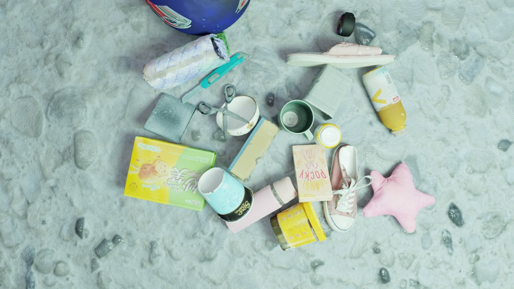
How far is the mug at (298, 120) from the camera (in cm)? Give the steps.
Opposite edges: (287, 102), (311, 140)
True size parallel to the image plane: about 11.4 cm
Size in pixels = sqrt((311 - 287)^2 + (140 - 102)^2) = 45 px
Focal length: about 370 px
Depth = focal length * true size / size in pixels = 370 * 11.4 / 45 = 93.7 cm
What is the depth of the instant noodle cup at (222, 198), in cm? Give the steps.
Opposite edges: (204, 172), (246, 214)
True size parallel to the image plane: about 14.8 cm
Size in pixels = sqrt((246 - 204)^2 + (214 - 172)^2) = 59 px
Depth = focal length * true size / size in pixels = 370 * 14.8 / 59 = 92.8 cm
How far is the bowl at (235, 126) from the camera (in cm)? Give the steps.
Opposite edges: (221, 129), (254, 99)
True size parallel to the image plane: about 11.5 cm
Size in pixels = sqrt((254 - 221)^2 + (129 - 99)^2) = 45 px
Depth = focal length * true size / size in pixels = 370 * 11.5 / 45 = 94.6 cm
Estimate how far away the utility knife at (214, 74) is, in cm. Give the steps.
Opposite edges: (181, 100), (245, 53)
True size parallel to the image plane: about 21.0 cm
Size in pixels = sqrt((245 - 181)^2 + (100 - 53)^2) = 79 px
Depth = focal length * true size / size in pixels = 370 * 21.0 / 79 = 98.4 cm
